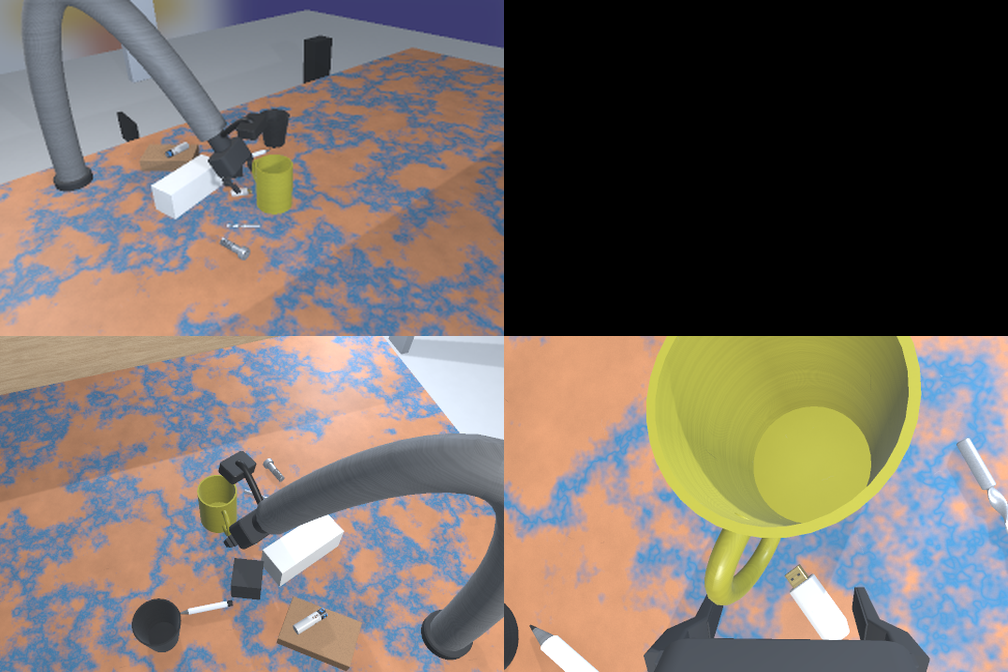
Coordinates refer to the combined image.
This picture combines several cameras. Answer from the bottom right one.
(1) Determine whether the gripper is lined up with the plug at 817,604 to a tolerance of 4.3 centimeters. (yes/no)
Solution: Yes
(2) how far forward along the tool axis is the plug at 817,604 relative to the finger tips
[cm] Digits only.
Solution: 0.9
